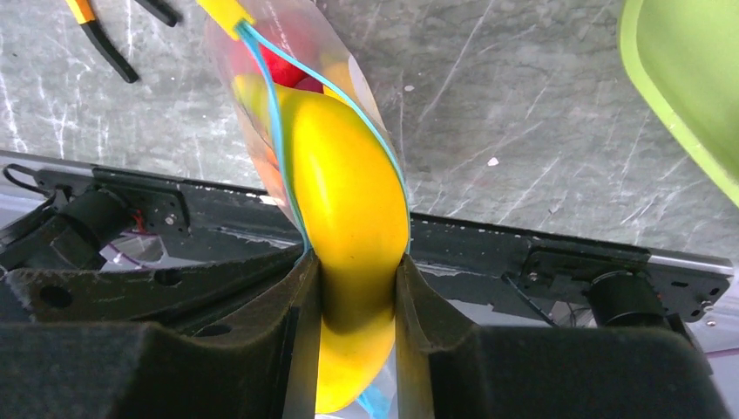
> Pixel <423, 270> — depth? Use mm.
452 millimeters, roughly.
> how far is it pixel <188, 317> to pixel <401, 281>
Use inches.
2.9 inches or so.
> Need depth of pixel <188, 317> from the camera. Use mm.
I'd estimate 125 millimeters.
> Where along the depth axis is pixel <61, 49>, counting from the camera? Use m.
0.373 meters.
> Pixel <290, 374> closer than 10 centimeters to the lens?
Yes
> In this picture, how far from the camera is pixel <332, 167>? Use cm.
About 11.7 centimeters.
